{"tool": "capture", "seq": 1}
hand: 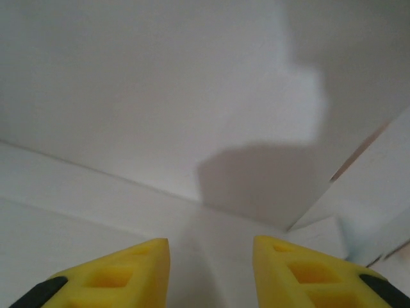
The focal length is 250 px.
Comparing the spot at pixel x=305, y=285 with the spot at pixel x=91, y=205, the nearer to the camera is the spot at pixel x=305, y=285.
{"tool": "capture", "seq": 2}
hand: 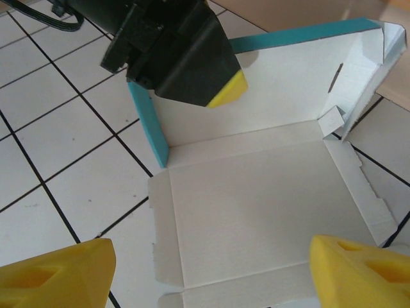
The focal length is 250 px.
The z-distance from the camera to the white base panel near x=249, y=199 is 273 mm.
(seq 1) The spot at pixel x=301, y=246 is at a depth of 79 mm.
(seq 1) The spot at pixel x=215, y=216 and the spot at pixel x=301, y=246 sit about 75 mm from each other.
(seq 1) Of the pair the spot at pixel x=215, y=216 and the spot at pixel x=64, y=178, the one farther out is the spot at pixel x=215, y=216.
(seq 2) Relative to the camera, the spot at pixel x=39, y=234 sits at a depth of 264 mm.
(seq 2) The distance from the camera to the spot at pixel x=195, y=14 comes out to 141 mm.
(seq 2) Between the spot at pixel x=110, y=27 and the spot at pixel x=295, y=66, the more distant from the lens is the spot at pixel x=295, y=66.
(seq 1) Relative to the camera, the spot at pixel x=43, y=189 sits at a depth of 120 mm.
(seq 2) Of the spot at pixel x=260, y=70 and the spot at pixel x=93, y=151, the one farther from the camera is the spot at pixel x=93, y=151.
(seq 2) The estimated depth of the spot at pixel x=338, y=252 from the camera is 74 mm.
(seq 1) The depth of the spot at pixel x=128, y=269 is 70 mm.
